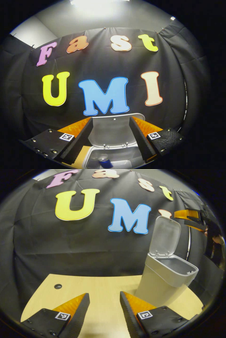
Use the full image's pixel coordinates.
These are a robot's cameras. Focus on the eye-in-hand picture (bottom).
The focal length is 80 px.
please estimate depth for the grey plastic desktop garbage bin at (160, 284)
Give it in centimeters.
23.1
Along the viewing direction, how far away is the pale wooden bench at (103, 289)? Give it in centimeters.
41.3
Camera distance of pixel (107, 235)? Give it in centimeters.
54.3
